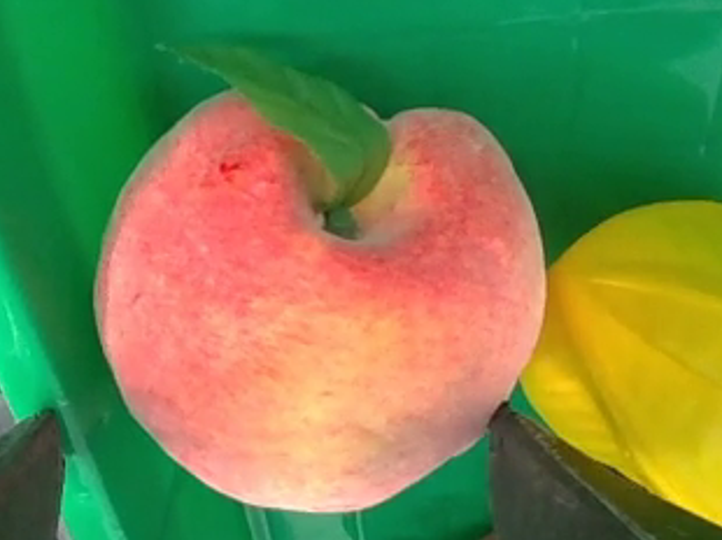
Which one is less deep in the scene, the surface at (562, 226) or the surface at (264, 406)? The surface at (264, 406)
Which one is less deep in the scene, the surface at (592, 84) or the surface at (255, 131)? The surface at (255, 131)
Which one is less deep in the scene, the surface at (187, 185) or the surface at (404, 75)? The surface at (187, 185)
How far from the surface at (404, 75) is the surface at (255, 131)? 1.8 in
